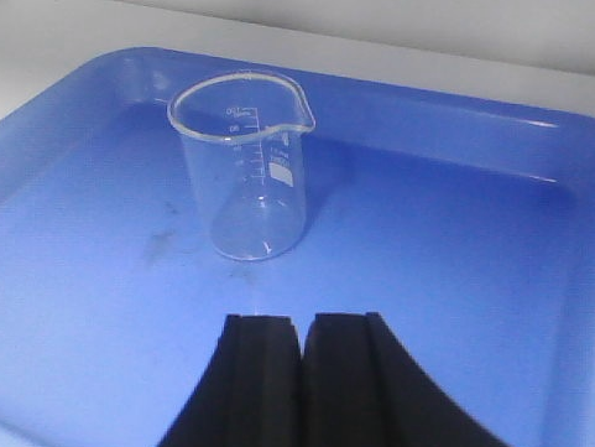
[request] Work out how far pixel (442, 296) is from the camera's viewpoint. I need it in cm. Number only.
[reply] 26.9
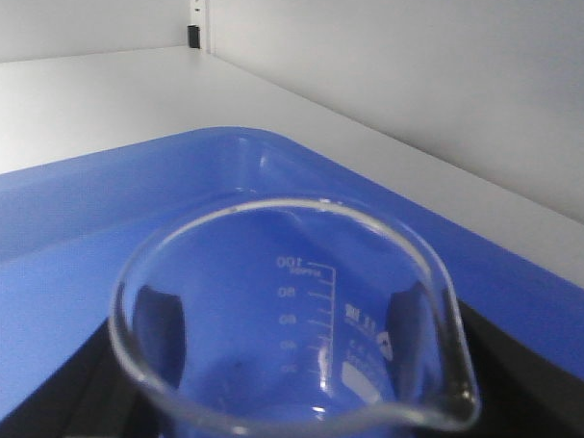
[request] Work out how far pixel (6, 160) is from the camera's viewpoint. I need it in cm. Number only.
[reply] 27.6
